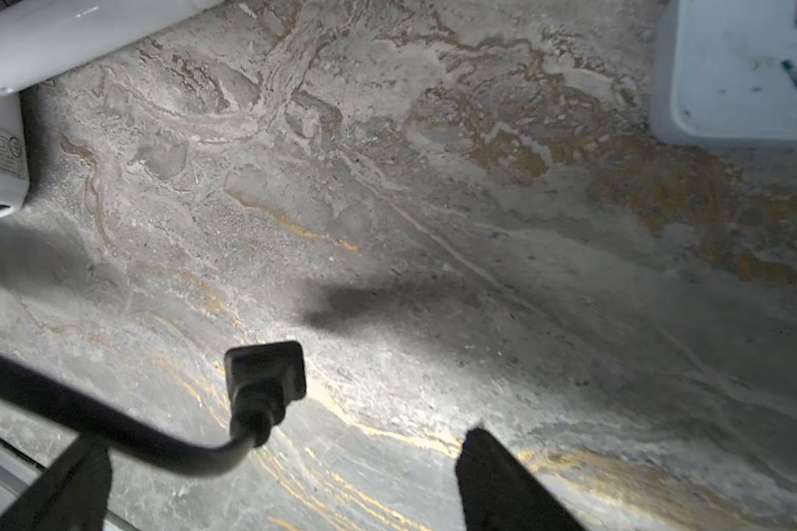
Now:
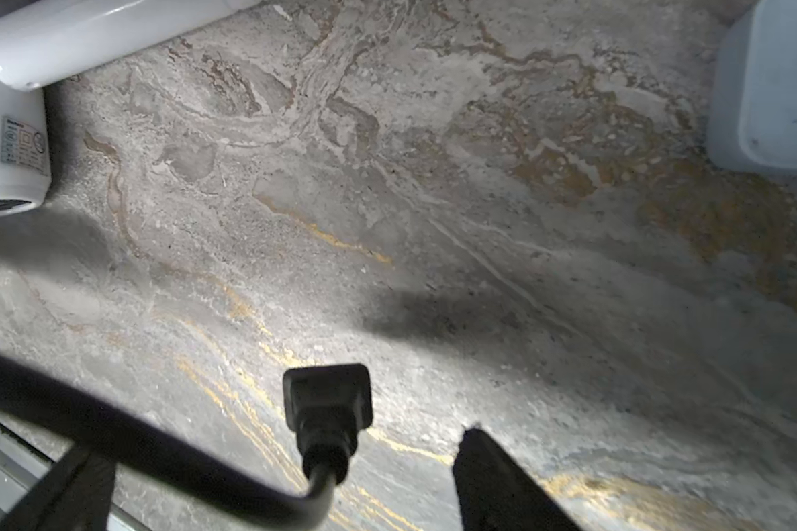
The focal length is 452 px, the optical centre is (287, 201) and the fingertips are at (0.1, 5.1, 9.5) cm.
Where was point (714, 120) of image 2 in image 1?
[655, 96]
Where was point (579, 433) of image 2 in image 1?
[541, 408]
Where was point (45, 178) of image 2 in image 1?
[23, 182]
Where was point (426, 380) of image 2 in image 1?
[393, 363]
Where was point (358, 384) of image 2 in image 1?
[290, 358]
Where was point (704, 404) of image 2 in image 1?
[657, 373]
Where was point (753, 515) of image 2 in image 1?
[707, 480]
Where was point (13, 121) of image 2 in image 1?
out of view
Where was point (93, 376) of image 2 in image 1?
[75, 376]
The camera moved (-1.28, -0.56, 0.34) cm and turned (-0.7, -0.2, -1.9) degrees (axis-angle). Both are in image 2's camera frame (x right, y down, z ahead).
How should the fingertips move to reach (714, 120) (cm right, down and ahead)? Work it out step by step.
In image 1: (655, 96)
Lens distortion: small
Corrected for the turn = (655, 96) rotated by (0.7, 0.2, 1.9) degrees = (662, 102)
Disparity in x = 662 − 714 = -52 px
Pixels from centre = 662 − 287 = 375 px
Depth = (focal length × move right − pixels from centre × move ahead) ÷ disparity = (452 × (-1.28) − 375 × 0.34) ÷ (-52) = (-578.56 − 127.5) ÷ (-52) = -706.06 ÷ (-52) = 13.6 cm
Right of the camera = (x − centre x) × depth ÷ focal length = (714 − 287) × 13.6 ÷ 452 = 12.8 cm
Down from the camera = (y − centre y) × depth ÷ focal length = (120 − 201) × 13.6 ÷ 452 = -2.4 cm
From the fingertips = (right, down, depth) − fingertips = (12.8, -2.4, 13.6) − (0.1, 5.1, 9.5) = (12.7, -7.5, 4.1) cm
Would the fingertips close on that exact spot? no
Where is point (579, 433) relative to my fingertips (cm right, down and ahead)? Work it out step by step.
In image 1: (541, 408)
Lens distortion: small
Corrected for the turn = (541, 408) rotated by (0.7, 0.2, 1.9) degrees = (535, 410)
Disparity in x = 535 − 579 = -44 px
Pixels from centre = 535 − 287 = 248 px
Depth = (focal length × move right − pixels from centre × move ahead) ÷ disparity = (452 × (-1.28) − 248 × 0.34) ÷ (-44) = (-578.56 − 84.32) ÷ (-44) = -662.88 ÷ (-44) = 15.1 cm
Right of the camera ≈ 9.8 cm
Down from the camera ≈ 7.3 cm
From the fingertips = (right, down, depth) − fingertips = (9.8, 7.3, 15.1) − (0.1, 5.1, 9.5) = (9.7, 2.2, 5.6) cm
Would the fingertips close on that exact spot? no
